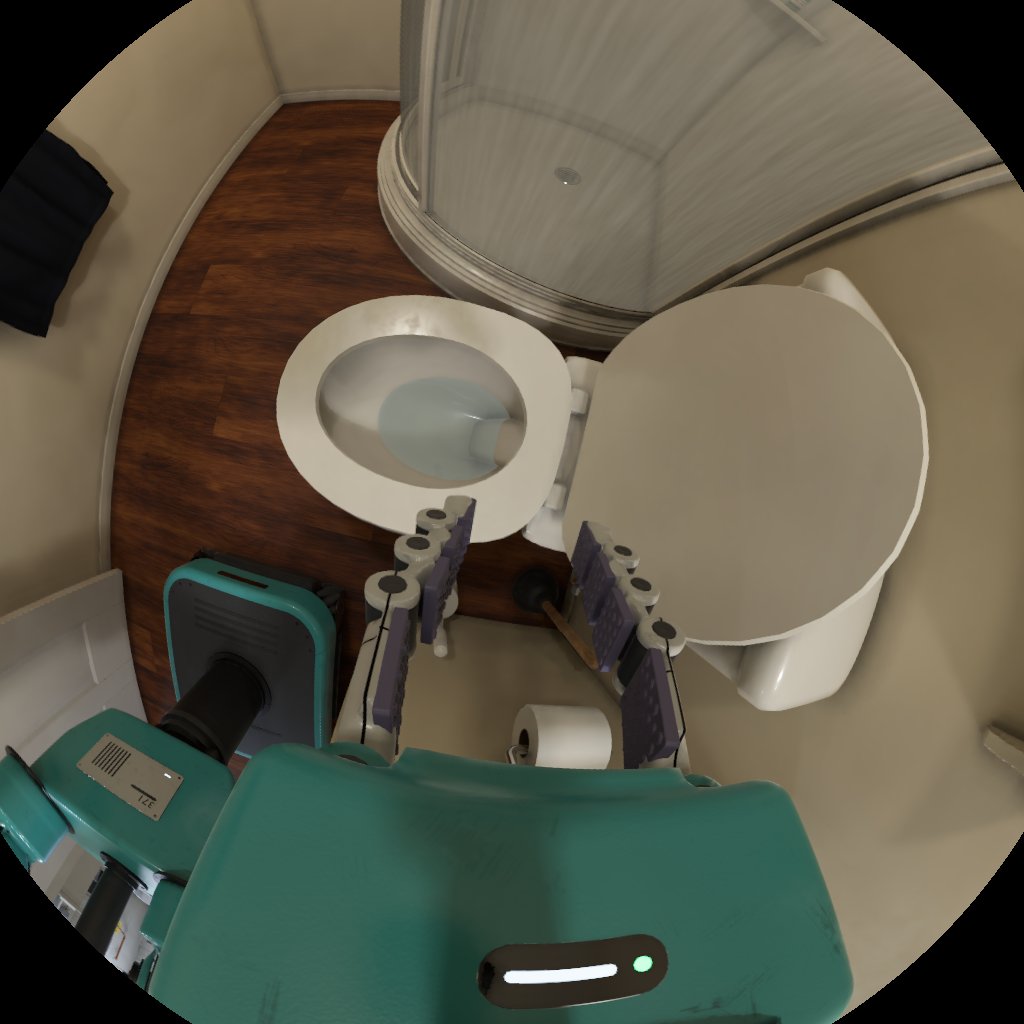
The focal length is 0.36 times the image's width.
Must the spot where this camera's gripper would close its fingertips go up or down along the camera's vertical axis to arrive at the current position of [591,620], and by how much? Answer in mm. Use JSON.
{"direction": "down", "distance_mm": 24}

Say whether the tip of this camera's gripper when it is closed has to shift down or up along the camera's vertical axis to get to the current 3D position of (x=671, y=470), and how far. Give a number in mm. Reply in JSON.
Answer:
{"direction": "up", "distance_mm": 55}

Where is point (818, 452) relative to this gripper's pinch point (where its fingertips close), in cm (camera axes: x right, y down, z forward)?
(19.3, -5.4, 2.6)

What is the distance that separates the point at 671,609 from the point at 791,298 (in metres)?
0.280

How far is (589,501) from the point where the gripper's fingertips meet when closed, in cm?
31.5

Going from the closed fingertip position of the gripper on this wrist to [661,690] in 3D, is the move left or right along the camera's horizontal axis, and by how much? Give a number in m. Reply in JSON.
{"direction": "right", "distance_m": 0.029}

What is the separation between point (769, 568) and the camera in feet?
0.657

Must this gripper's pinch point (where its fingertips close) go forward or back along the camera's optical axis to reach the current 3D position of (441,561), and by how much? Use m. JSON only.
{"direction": "back", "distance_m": 0.041}

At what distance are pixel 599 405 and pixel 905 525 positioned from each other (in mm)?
399

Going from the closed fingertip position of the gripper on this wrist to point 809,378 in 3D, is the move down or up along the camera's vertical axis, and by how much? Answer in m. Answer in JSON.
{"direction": "up", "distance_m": 0.109}

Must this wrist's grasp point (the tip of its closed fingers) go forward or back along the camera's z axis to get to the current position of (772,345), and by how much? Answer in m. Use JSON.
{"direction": "forward", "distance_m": 0.066}

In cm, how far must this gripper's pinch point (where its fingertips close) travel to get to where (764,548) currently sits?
17.8

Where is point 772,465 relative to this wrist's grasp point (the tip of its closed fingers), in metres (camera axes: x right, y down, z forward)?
(0.179, -0.049, 0.062)

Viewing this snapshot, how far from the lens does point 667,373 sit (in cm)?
34.1

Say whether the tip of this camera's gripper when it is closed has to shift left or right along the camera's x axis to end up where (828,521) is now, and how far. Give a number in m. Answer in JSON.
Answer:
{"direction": "right", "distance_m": 0.188}

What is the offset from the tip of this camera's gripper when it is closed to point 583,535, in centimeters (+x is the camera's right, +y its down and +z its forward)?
(2.6, -0.6, 0.7)

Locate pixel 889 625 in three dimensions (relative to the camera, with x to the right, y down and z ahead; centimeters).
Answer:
(39.0, 11.7, 21.6)

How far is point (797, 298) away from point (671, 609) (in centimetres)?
28.0

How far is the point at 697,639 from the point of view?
245 millimetres

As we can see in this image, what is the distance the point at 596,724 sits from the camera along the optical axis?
39.7 cm
